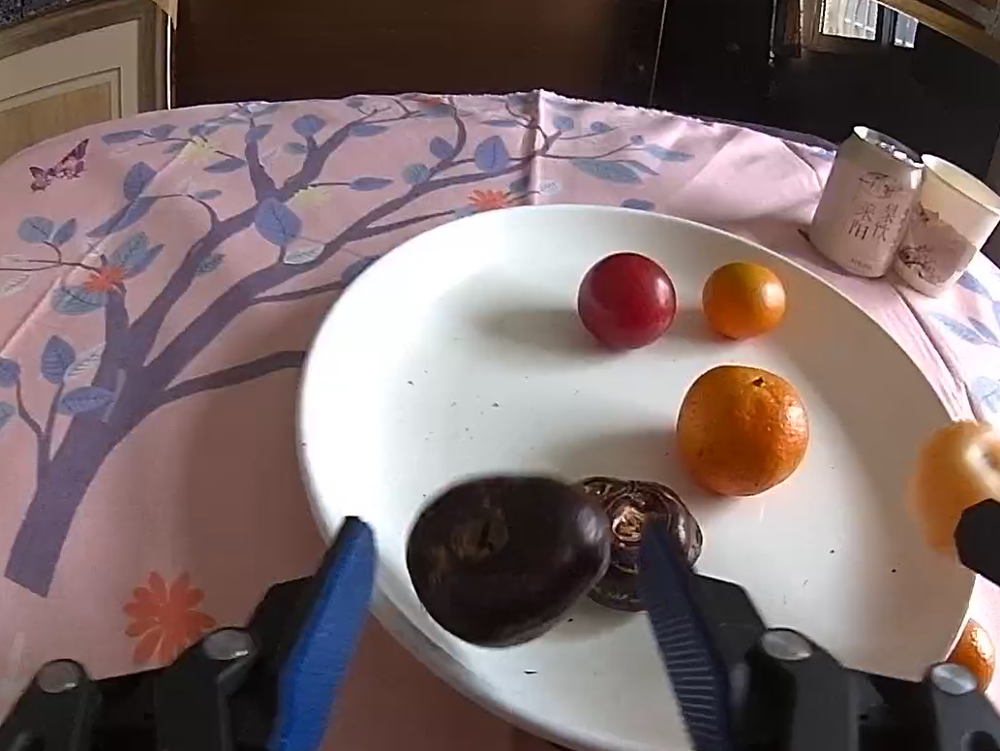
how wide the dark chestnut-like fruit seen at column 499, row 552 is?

4.0 centimetres

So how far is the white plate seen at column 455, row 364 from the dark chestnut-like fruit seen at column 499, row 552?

12.9 centimetres

